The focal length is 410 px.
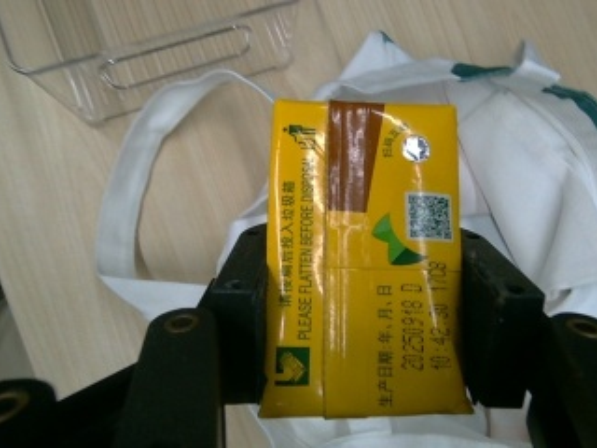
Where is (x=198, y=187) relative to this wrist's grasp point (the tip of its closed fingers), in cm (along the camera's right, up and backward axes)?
(-8.2, 3.1, -16.9)

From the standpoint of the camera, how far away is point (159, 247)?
0.274 meters

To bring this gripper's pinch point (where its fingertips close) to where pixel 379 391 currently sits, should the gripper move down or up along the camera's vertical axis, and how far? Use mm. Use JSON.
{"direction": "down", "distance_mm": 26}

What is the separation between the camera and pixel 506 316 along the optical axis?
66mm

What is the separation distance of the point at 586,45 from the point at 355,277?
370mm

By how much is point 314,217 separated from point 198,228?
0.679 feet

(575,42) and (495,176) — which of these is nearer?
(495,176)

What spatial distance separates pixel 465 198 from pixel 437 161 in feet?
0.729

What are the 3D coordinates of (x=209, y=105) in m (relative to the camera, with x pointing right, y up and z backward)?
(-0.062, 0.083, -0.289)

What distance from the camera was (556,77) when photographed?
0.721 ft

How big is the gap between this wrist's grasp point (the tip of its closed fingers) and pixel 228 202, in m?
0.182

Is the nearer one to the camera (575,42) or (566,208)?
(566,208)

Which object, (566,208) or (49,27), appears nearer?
(566,208)

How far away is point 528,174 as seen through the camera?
265 mm

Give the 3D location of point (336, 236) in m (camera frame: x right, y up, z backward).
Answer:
(0.008, -0.002, -0.083)

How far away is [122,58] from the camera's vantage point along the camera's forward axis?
0.278 metres

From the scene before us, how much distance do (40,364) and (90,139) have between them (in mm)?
148

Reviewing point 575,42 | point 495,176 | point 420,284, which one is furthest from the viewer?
point 575,42

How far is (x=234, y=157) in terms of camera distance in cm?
28.6

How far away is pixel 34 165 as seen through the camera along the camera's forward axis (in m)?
0.273

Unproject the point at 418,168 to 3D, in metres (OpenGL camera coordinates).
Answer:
(0.025, 0.011, -0.083)

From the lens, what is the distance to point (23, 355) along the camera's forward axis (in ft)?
1.122

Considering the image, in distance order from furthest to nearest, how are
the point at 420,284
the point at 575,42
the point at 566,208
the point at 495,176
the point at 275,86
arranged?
the point at 575,42
the point at 275,86
the point at 495,176
the point at 566,208
the point at 420,284

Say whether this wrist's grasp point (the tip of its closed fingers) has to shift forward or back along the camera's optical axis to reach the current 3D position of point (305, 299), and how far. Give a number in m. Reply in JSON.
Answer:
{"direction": "back", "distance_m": 0.030}

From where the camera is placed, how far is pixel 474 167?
0.917ft

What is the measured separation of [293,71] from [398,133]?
9.20 inches

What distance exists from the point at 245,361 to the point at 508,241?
26.4 centimetres
